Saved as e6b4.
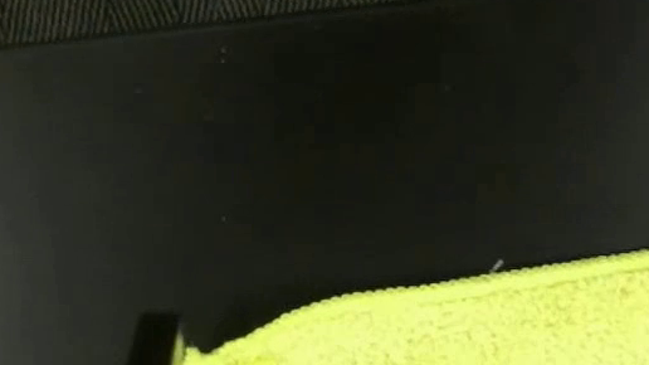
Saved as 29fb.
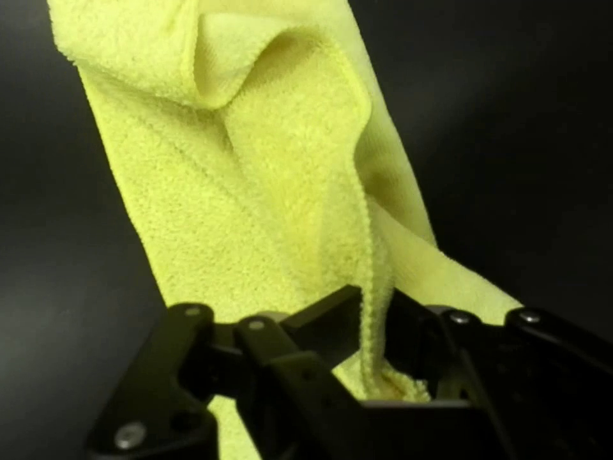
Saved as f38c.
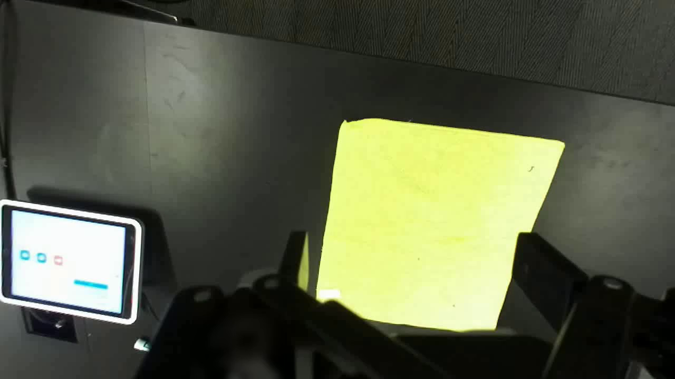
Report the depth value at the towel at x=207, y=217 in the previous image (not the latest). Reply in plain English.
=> Looking through the camera, the towel at x=207, y=217 in the previous image (not the latest) is about 0.208 meters away.
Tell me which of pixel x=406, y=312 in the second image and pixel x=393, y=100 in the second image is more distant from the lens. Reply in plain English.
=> Between pixel x=406, y=312 in the second image and pixel x=393, y=100 in the second image, the greater distance from the camera belongs to pixel x=393, y=100 in the second image.
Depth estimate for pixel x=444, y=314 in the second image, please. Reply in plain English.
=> The range from the camera to pixel x=444, y=314 in the second image is 0.131 meters.
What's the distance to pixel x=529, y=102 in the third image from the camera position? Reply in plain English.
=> Pixel x=529, y=102 in the third image sits 0.522 meters from the camera.
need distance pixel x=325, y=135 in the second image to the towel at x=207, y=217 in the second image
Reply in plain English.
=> The real-world distance between pixel x=325, y=135 in the second image and the towel at x=207, y=217 in the second image is approximately 0.065 meters.
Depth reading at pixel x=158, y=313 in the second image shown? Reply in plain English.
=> Seen from the camera, pixel x=158, y=313 in the second image shown lies at a depth of 0.242 meters.
